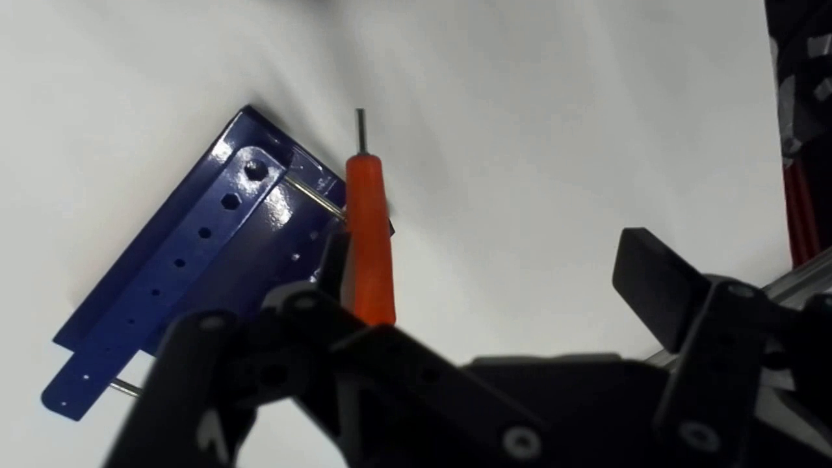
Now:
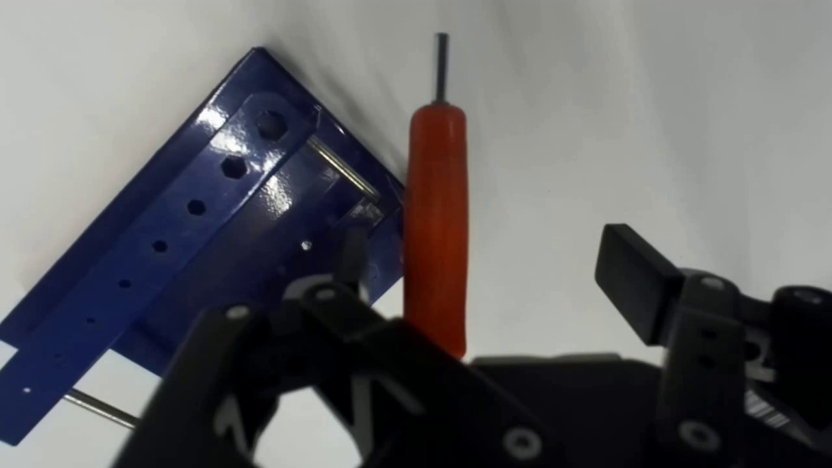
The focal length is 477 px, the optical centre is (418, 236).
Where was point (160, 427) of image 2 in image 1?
on the gripper
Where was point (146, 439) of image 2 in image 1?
on the gripper
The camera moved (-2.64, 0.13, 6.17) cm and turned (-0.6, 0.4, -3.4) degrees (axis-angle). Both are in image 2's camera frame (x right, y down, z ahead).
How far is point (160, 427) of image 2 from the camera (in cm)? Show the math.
In image 1: it moves with the camera, so can't triangulate
Depth by eye ≈ 7.5 cm
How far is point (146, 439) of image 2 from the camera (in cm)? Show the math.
In image 1: it moves with the camera, so can't triangulate
Depth by eye ≈ 7.3 cm
